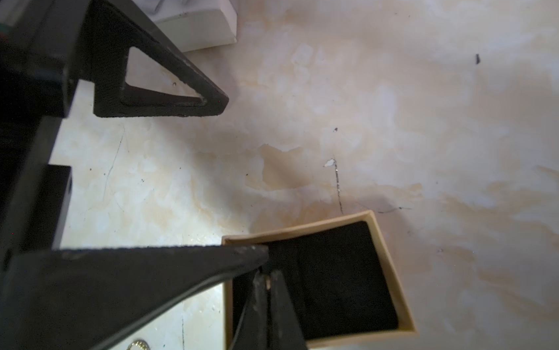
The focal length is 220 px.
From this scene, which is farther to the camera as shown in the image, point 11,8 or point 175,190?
point 175,190

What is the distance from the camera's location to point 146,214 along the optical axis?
170 mm

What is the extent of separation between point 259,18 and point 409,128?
13.7 cm

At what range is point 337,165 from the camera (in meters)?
0.14

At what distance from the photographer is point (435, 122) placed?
0.14 meters

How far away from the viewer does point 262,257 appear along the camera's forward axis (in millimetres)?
98

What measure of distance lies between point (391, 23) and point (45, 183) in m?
0.21

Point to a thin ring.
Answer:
(137, 349)

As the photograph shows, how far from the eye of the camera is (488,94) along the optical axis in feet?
0.43

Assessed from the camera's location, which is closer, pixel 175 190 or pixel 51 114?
pixel 51 114

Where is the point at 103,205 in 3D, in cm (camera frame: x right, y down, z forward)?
(-14.8, 2.3, 18.0)

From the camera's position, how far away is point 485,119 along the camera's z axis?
0.424 ft

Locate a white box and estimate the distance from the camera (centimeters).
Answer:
[201,20], 14.7 centimeters

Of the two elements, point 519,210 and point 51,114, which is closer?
point 51,114

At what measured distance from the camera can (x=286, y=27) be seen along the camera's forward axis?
166mm

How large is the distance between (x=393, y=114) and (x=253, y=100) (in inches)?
3.77

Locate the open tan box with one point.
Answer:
[388, 274]

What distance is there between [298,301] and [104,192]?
17.8cm

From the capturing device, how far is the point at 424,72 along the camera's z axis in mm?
140

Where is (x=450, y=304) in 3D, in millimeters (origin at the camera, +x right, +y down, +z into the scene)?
(87, 61, 122)
